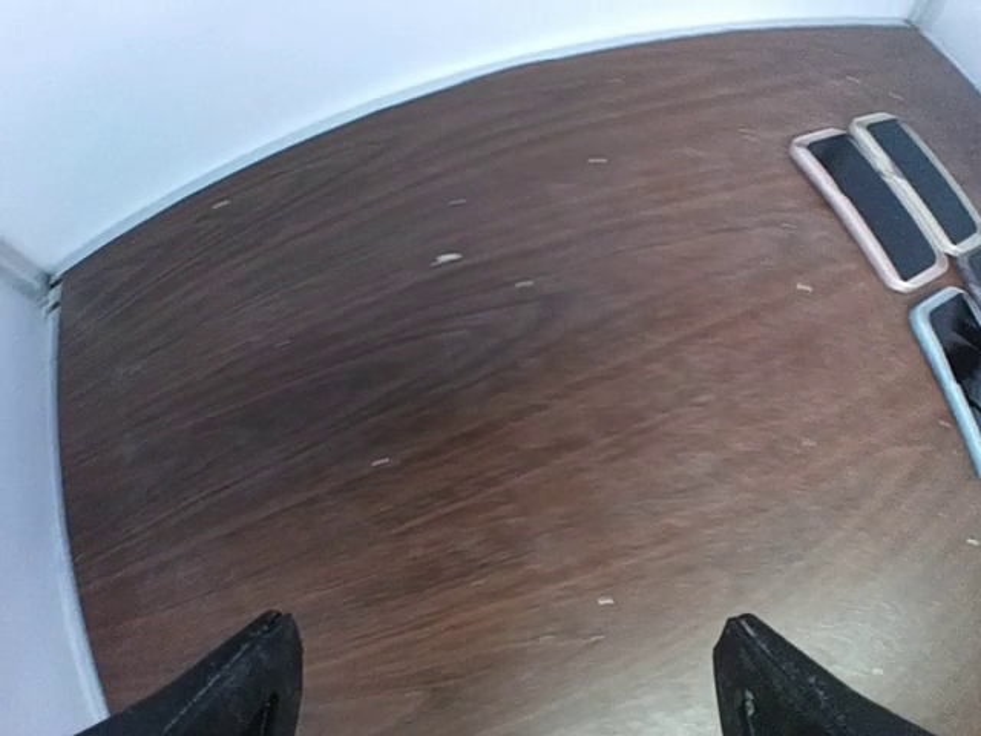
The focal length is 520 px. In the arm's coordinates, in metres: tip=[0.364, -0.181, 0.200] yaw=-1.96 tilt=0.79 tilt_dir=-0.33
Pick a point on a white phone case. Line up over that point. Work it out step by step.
White phone case: pixel (802, 157)
Going straight down, the gripper lands at: (528, 601)
Gap right in the picture: about 0.230 m
Gap up in the picture: about 0.315 m
Picture right, in the arm's axes = (cos(yaw), sin(yaw)) = (cos(-1.96), sin(-1.96)) = (-0.379, -0.925)
Picture up, in the arm's axes = (-sin(yaw), cos(yaw)) = (0.925, -0.379)
Move = gap right * picture right + gap up * picture up = 0.230 * (-0.379, -0.925) + 0.315 * (0.925, -0.379) = (0.204, -0.332) m
Goal = tip + move = (0.364, -0.181) + (0.204, -0.332) = (0.568, -0.513) m
Length of the move = sqrt(0.204^2 + (-0.332)^2) = 0.390 m
Lined up before the move (within 0.02 m)? 0.390 >= 0.02, so no
